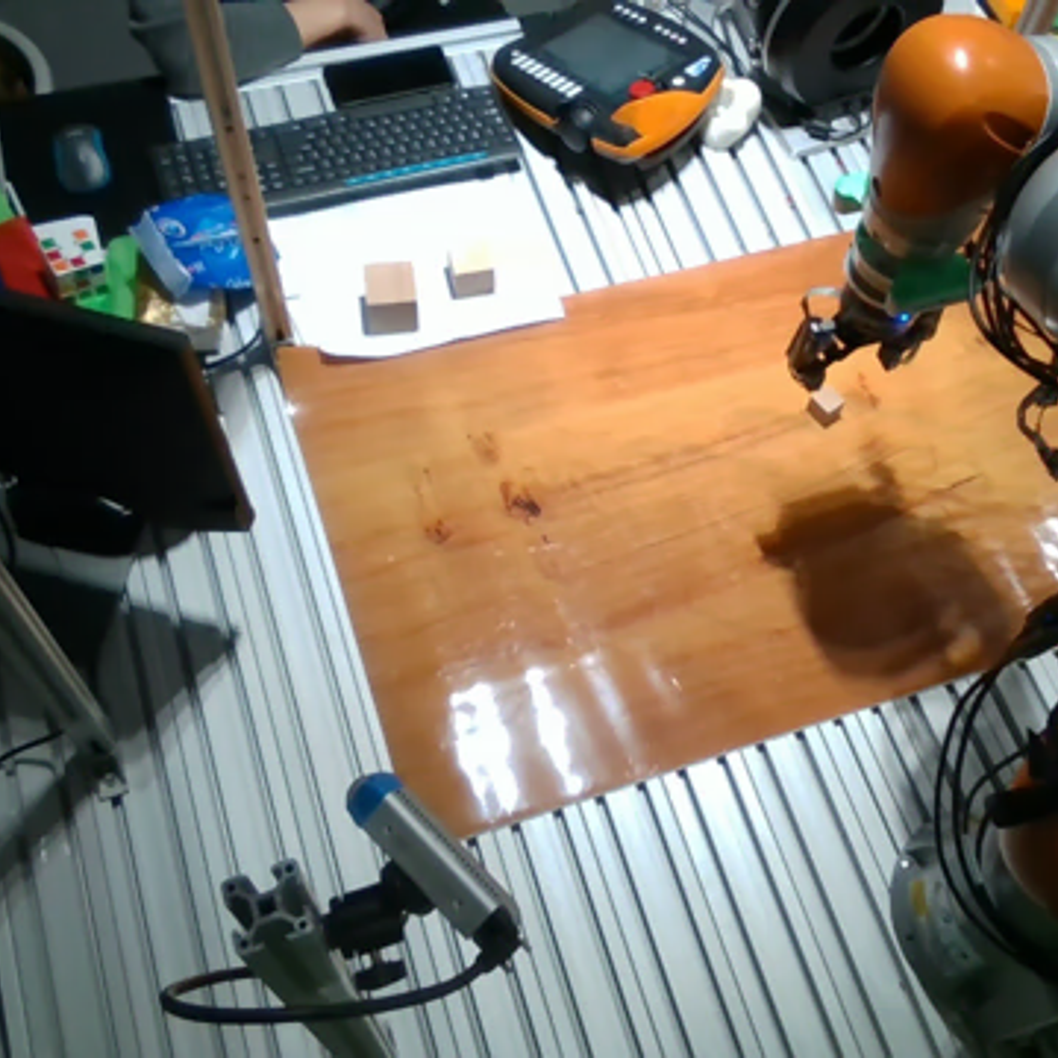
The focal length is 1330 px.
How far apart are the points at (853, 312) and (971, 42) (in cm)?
30.9
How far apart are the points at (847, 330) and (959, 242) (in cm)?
17.3
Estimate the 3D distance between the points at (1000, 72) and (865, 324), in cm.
30.6
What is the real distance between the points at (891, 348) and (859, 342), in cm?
9.8
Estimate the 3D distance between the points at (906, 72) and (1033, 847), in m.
0.568
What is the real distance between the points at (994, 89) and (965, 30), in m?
0.049
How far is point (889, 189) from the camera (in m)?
1.050
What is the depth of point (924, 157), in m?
0.983
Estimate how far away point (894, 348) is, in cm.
133.0
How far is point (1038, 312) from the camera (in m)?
0.890
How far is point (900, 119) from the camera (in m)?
0.984
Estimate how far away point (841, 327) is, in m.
1.238
